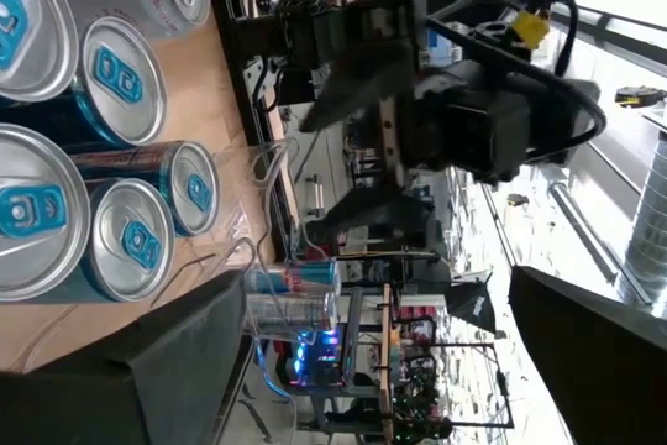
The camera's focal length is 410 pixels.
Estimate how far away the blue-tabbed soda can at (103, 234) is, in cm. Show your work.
Physical size ≈ 4.8 cm
Opposite edges: (103, 181), (103, 302)
Size in the image = 302 − 181 = 121 px
Depth = focal length × physical size / size in the image = 410 × 4.8 / 121 = 16.3 cm
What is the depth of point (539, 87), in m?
0.290
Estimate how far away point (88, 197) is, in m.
0.145
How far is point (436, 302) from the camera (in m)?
3.407
